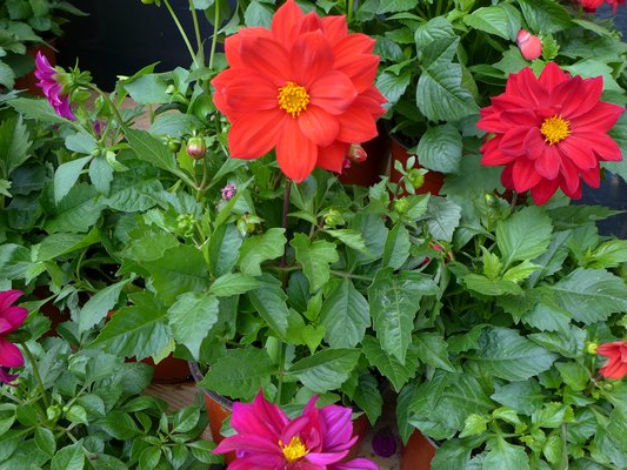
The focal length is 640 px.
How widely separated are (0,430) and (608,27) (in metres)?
0.89

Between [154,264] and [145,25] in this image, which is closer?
[154,264]

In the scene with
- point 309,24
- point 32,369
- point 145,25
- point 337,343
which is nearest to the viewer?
point 309,24

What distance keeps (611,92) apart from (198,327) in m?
0.55

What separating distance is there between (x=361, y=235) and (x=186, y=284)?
0.60 feet

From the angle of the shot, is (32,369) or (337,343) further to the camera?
(32,369)

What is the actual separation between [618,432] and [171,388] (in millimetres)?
573

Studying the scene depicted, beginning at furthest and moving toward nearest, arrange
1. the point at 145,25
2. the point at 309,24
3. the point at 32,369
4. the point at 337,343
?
the point at 145,25, the point at 32,369, the point at 337,343, the point at 309,24

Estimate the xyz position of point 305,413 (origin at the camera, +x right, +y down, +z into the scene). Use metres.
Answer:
(-0.01, 0.15, 0.54)

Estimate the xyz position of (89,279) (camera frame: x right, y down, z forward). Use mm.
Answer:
(-292, 58, 841)

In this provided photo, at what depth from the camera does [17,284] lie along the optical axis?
0.81 metres

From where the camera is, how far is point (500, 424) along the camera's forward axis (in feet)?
2.20

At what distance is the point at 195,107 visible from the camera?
29.0 inches

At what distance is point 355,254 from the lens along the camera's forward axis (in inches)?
25.4

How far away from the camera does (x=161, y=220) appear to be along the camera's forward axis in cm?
64

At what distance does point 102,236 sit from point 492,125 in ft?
1.46

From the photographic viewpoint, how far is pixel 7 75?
2.94ft

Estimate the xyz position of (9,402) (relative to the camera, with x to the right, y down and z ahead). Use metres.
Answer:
(-0.34, 0.19, 0.72)

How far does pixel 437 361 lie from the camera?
64 centimetres

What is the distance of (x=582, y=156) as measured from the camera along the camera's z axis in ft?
2.00

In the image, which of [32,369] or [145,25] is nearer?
[32,369]

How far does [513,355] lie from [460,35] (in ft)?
1.27

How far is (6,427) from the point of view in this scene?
65 cm
